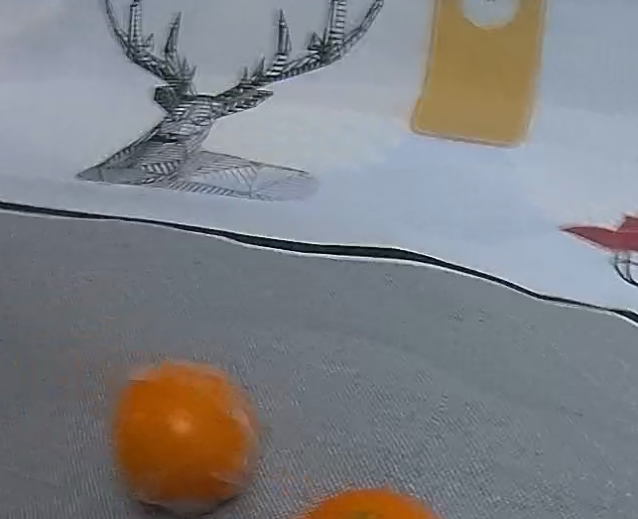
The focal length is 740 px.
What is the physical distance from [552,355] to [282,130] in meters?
0.211

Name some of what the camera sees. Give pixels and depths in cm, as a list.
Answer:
- white printed cloth (483, 47): 36.9 cm

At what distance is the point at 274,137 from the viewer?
0.385 meters

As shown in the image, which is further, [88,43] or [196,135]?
[88,43]

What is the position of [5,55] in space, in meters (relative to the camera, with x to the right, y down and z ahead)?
(-0.226, -0.157, 0.495)

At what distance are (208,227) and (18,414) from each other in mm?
121

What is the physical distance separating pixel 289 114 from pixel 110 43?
0.149m

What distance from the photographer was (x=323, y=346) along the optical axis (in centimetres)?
23.4

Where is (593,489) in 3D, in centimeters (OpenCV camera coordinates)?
(7.1, 5.8, 17.6)

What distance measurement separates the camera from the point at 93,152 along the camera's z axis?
39.2 cm

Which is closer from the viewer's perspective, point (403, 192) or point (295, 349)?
point (295, 349)

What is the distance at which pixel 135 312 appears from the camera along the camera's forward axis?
255mm

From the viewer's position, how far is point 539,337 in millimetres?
236

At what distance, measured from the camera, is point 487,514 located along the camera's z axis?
0.171 meters

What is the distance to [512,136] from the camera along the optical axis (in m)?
0.358

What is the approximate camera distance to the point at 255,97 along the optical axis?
414 mm

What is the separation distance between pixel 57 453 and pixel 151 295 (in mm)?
80

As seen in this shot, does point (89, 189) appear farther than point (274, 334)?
Yes
